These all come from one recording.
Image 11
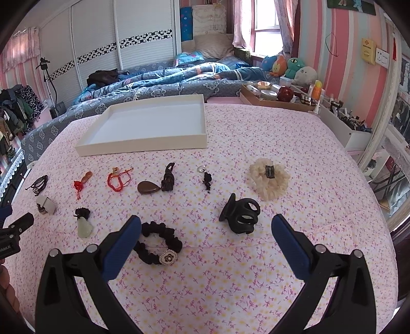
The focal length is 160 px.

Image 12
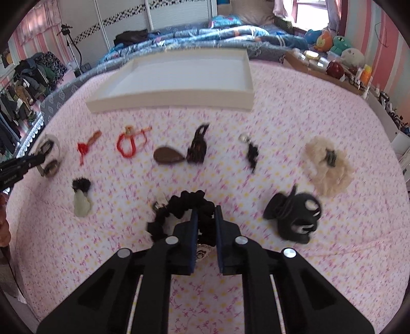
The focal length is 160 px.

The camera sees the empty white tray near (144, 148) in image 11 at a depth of 309 mm.
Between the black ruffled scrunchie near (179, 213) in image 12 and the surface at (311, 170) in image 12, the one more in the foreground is the black ruffled scrunchie near (179, 213) in image 12.
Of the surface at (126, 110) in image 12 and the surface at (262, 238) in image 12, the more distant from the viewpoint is the surface at (126, 110) in image 12.
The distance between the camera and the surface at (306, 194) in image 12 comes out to 118 mm.
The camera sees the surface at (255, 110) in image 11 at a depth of 444 mm.
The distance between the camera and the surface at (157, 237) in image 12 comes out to 127 mm.
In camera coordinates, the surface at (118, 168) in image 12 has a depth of 183 mm.
